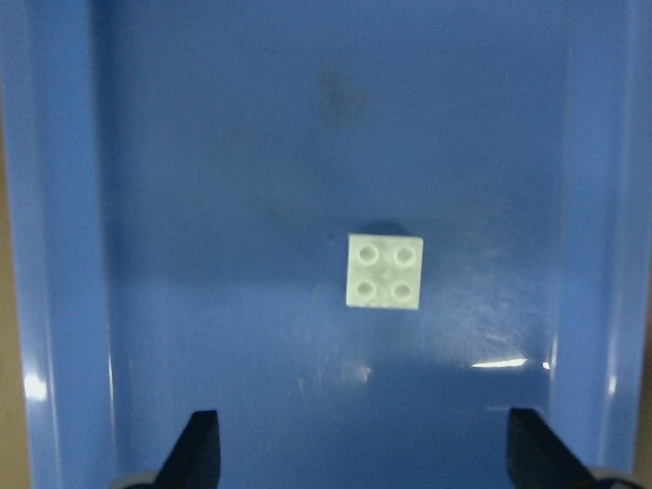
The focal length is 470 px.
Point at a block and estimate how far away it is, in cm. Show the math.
Position in the image: (383, 270)
Endpoints: (382, 308), (386, 236)
Span in the image = sqrt((386 - 382)**2 + (308 - 236)**2) = 72 px
Actual span ~ 3.2 cm
Depth = focal length * actual span / span in the image = 470 * 3.2 / 72 = 20.9 cm
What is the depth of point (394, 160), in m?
0.220
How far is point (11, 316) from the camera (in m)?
0.230
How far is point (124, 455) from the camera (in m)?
0.235
